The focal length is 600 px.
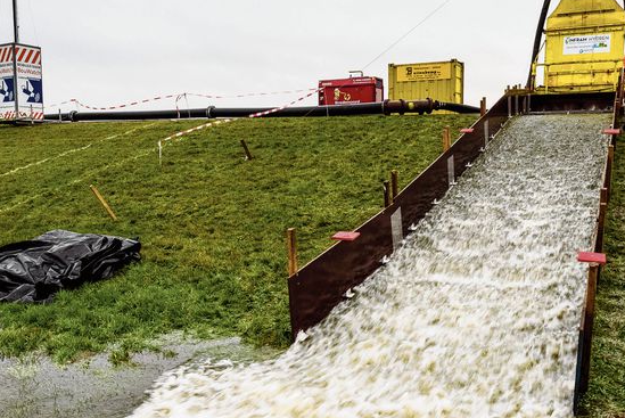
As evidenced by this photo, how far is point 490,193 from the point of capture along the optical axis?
10.2 m

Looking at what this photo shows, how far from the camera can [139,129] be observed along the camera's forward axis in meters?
21.4

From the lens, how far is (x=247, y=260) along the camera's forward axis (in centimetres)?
942

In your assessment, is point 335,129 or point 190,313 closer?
point 190,313

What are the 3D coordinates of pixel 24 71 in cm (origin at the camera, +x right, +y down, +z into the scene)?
(-1238, -588, 2514)

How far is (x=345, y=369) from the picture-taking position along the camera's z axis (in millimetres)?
6052

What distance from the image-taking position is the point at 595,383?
5.47m

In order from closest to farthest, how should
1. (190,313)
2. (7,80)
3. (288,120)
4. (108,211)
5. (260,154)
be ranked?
(190,313) → (108,211) → (260,154) → (288,120) → (7,80)

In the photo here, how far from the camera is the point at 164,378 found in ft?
19.4

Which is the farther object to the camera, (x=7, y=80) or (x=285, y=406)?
(x=7, y=80)

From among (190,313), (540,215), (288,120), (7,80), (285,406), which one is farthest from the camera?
(7,80)

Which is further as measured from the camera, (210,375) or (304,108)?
(304,108)

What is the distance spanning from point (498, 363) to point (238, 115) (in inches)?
718

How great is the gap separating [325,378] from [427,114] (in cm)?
1466

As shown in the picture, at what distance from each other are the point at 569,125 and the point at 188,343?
10.6m

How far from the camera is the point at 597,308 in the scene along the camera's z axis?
6862mm

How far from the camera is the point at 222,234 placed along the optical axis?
35.0 ft

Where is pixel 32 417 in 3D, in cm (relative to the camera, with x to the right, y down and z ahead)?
(-242, 179, 503)

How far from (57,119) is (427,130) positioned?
17.8m

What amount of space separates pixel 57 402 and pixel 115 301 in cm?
274

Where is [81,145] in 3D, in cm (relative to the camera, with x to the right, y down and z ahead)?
(-767, -210, 1946)

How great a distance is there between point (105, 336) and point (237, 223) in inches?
177

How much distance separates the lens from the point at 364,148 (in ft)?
50.0
